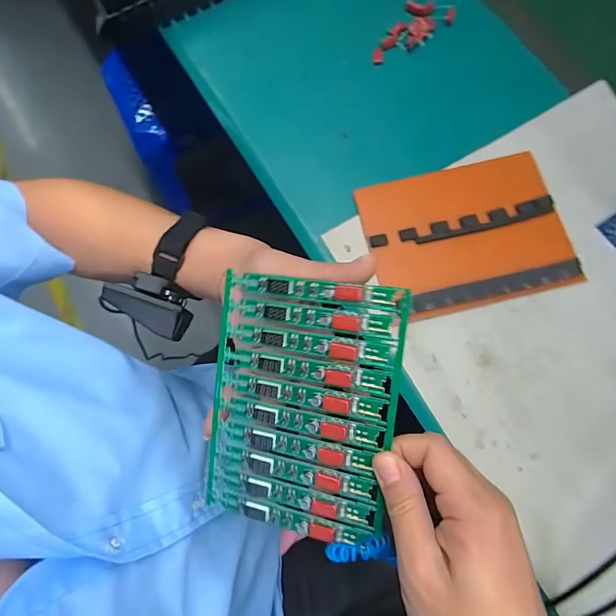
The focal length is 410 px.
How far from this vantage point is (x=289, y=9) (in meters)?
0.438

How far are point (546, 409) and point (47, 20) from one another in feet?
6.250

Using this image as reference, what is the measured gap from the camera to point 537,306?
34.7cm

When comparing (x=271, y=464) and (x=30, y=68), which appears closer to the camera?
(x=271, y=464)

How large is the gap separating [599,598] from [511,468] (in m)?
0.088

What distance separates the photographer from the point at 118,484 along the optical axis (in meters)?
0.274

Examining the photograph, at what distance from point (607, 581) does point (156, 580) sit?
0.943 ft

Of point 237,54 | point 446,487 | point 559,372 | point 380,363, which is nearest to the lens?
point 446,487

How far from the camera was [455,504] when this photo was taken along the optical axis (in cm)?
21.3

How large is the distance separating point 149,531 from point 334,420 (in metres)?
0.149

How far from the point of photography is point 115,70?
0.797m

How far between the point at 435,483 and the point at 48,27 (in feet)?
6.291

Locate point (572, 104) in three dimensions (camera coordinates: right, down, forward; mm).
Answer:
(247, -190, 385)

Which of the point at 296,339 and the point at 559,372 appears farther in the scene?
the point at 559,372

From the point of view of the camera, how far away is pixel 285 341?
0.864 feet

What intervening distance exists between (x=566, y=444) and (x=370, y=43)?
41.1cm

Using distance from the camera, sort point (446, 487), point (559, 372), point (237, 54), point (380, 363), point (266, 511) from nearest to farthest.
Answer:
point (446, 487)
point (380, 363)
point (266, 511)
point (559, 372)
point (237, 54)

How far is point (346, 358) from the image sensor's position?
0.818 feet

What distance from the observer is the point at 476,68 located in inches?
16.18

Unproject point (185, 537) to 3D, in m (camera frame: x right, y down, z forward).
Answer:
(-0.090, 0.168, 0.302)

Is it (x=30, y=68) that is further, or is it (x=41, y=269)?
(x=30, y=68)

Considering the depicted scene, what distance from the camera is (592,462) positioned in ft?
1.038

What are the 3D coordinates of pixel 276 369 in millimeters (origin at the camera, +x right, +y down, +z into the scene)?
(-20, 39, 264)
